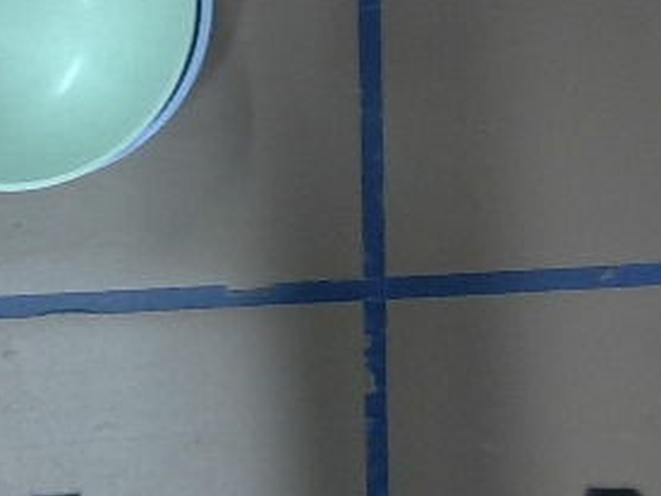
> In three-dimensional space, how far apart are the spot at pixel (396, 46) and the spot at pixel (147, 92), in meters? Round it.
0.11
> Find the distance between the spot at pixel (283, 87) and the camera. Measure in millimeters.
469
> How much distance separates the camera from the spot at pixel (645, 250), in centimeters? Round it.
50
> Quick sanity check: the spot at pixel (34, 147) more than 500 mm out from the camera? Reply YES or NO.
NO
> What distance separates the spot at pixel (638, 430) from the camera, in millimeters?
516
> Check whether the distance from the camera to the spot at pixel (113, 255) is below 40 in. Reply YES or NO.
YES
